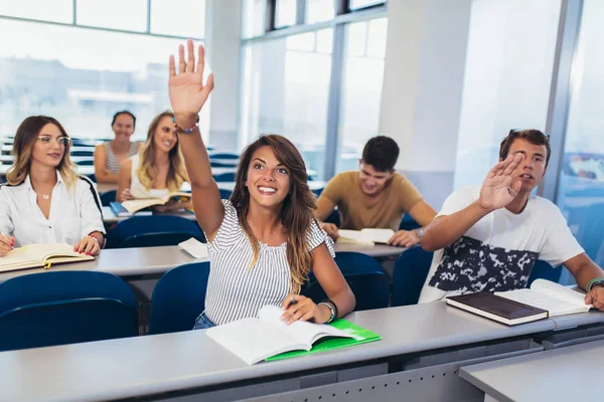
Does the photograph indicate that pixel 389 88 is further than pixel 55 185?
Yes

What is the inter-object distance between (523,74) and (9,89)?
315 inches

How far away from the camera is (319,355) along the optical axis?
142 cm

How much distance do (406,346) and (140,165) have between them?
2.85m

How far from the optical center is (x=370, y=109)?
6113 mm

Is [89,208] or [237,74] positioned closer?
[89,208]

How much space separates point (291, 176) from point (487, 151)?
301cm

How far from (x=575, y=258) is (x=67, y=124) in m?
8.84

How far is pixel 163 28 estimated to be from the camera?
9.70 m

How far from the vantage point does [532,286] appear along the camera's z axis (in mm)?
2148

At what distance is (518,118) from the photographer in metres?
4.25

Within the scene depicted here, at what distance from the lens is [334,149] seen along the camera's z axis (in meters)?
6.62

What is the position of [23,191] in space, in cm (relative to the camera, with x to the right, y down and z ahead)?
(-133, -5, 270)

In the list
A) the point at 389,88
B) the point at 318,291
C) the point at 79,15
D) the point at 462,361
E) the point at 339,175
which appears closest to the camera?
the point at 462,361

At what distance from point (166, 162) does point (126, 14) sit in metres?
6.42

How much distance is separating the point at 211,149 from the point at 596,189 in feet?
18.8

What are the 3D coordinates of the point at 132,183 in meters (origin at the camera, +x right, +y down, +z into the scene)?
(-1.17, -0.12, 3.92)

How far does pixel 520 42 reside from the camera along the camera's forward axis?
4191 millimetres

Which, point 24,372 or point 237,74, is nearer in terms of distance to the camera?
point 24,372

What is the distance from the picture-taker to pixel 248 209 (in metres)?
2.03

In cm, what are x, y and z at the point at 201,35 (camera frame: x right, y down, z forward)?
(-175, -289, 990)

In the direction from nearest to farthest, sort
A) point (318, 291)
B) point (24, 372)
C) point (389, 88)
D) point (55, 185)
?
point (24, 372), point (318, 291), point (55, 185), point (389, 88)

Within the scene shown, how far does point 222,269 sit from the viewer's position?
1896mm
